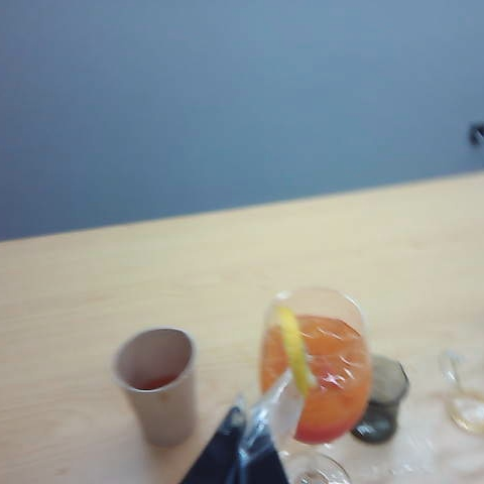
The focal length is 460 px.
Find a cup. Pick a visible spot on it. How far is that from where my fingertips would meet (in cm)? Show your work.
Where the fingertips would meet: pixel (244, 426), depth ≈ 9.5 cm
Cup: pixel (153, 368), depth ≈ 45.2 cm
Forward = object depth - fingertip depth = 45.2 - 9.5 = 35.7 cm
Right of the fingertips ≈ -12.4 cm
Down from the fingertips ≈ 8.6 cm
Straight-line distance = √(forward² + right² + down²) = √(35.7² + (-12.4)² + 8.6²) = 38.8 cm
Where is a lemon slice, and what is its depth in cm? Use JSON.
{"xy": [292, 338], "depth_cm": 25.3}
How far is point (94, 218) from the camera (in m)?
1.79
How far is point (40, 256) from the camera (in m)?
0.69
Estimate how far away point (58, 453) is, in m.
0.43
